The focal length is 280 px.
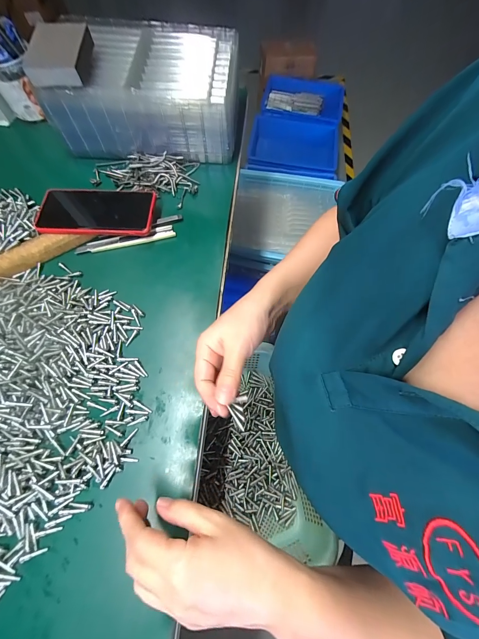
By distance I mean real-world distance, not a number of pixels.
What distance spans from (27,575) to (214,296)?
1.107 ft

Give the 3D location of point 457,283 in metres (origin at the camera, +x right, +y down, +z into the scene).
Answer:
(0.112, -0.019, 0.142)

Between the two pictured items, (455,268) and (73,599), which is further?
(73,599)

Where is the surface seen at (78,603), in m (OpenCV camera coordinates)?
(-0.147, 0.260, 0.253)

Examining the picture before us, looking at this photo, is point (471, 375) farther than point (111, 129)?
No

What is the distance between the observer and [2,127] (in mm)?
479

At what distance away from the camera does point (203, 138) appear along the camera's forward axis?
1.384 feet

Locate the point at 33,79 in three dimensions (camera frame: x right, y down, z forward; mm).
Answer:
(-268, -313, 361)

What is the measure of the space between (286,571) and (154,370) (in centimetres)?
22.9

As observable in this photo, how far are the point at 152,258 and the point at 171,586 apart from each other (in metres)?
0.36

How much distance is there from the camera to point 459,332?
15.3 centimetres

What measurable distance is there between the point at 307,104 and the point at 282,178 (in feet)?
2.98

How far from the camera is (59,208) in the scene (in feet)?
2.06

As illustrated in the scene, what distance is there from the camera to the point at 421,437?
0.517 feet

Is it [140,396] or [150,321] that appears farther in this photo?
[150,321]

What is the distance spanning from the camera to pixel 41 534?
272 millimetres

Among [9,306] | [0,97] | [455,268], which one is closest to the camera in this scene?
[455,268]

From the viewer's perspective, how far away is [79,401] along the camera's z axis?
32.1 cm

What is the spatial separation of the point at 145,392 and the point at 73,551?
0.16m

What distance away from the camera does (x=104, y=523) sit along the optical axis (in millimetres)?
280

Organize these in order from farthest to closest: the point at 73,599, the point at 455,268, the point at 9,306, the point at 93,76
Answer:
the point at 93,76 → the point at 9,306 → the point at 73,599 → the point at 455,268

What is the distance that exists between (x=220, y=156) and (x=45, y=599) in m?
0.58

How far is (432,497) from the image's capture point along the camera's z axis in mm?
154
